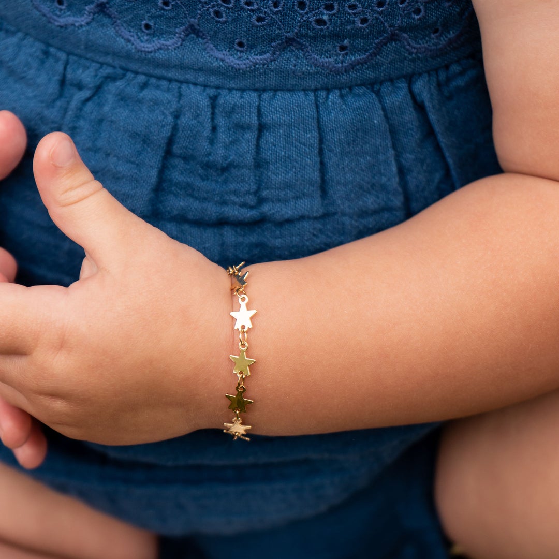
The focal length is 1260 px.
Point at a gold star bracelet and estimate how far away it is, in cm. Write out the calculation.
Position in the image: (242, 355)
Edge pixels: (238, 438), (242, 261)
Span in the image = √((242 - 238)² + (438 - 261)²) = 177 px
Actual span ≈ 4.1 cm
Distance = focal length × actual span / span in the image = 1260 × 4.1 / 177 = 29.2 cm
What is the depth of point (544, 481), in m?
0.365
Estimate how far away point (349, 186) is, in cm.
31.3
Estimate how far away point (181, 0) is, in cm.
29.4
